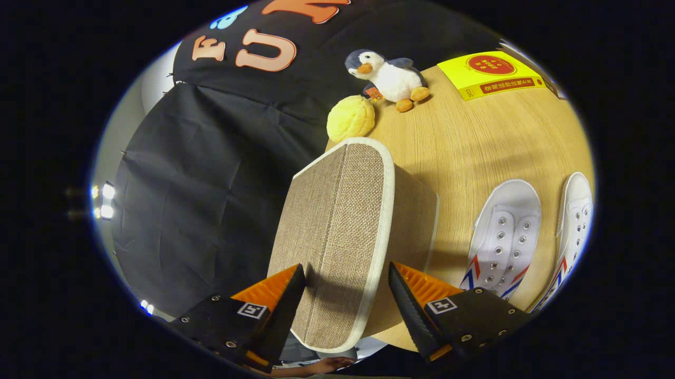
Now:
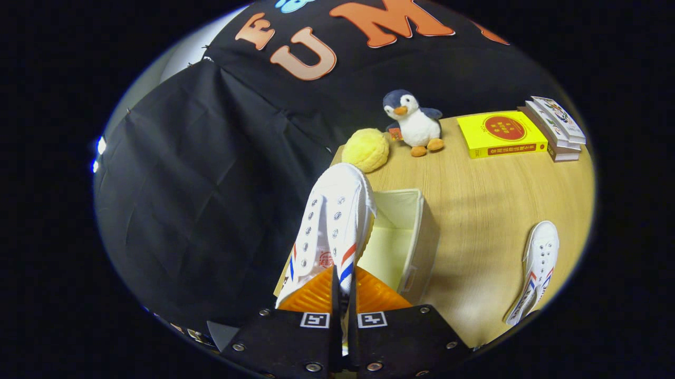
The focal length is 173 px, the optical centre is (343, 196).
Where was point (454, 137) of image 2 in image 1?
[441, 83]
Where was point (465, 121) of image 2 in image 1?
[446, 64]
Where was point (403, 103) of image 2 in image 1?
[363, 61]
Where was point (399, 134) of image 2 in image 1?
[378, 93]
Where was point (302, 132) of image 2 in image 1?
[297, 118]
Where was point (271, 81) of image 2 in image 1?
[248, 81]
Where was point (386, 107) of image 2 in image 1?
[350, 70]
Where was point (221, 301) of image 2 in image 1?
hidden
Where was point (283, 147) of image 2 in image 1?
[283, 137]
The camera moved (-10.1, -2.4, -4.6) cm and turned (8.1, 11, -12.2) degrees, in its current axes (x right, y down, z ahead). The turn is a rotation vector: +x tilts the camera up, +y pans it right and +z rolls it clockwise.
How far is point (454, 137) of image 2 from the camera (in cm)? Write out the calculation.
Same point in image 1: (441, 83)
Lens distortion: too large to triangulate
Depth by eye ≈ 43.5 cm
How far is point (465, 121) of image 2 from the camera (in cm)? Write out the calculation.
Same point in image 1: (446, 64)
Lens distortion: too large to triangulate
Depth by eye ≈ 39.6 cm
